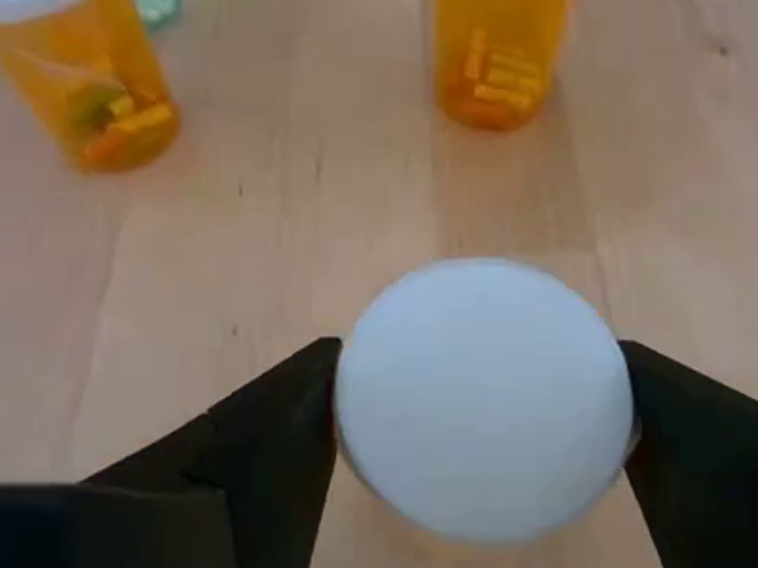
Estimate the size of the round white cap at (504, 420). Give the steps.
Physical span ≈ 4.3 cm
Opposite edges: (379, 296), (588, 504)
Apparent span = √((588 − 379)² + (504 − 296)²) = 295 px
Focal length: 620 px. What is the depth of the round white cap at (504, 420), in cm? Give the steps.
Distance from the camera = focal length × physical span ÷ apparent span = 620 × 4.3 ÷ 295 = 9.0 cm
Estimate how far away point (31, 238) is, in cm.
18.0
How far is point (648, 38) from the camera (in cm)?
23.2
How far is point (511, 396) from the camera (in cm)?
8.9
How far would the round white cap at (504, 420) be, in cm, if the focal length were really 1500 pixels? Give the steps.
Distance from the camera = focal length × physical span ÷ apparent span = 1500 × 4.3 ÷ 295 = 21.9 cm
